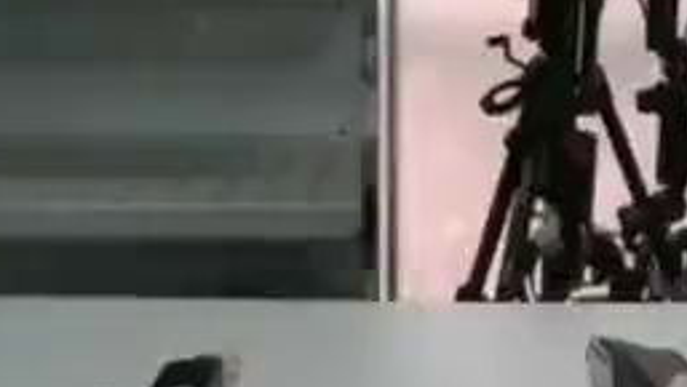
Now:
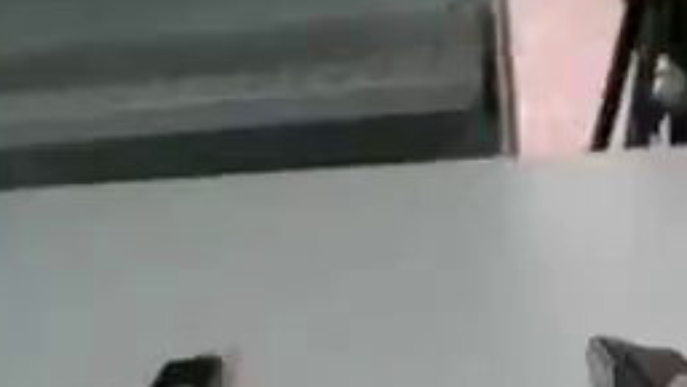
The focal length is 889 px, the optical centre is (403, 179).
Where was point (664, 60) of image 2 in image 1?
[540, 202]
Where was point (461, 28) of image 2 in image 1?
[346, 154]
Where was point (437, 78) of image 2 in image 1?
[318, 203]
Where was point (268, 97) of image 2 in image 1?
[145, 208]
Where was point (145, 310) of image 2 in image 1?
out of view
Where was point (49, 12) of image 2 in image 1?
out of view
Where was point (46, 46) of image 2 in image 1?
out of view
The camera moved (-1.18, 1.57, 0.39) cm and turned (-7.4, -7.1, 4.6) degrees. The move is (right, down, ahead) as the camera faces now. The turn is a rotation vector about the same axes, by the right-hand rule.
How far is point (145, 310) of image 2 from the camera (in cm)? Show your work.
Match in image 1: out of view, so can't triangulate
Depth: about 44.2 cm
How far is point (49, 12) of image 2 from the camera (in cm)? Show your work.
Match in image 1: out of view, so can't triangulate
Depth: about 143.3 cm
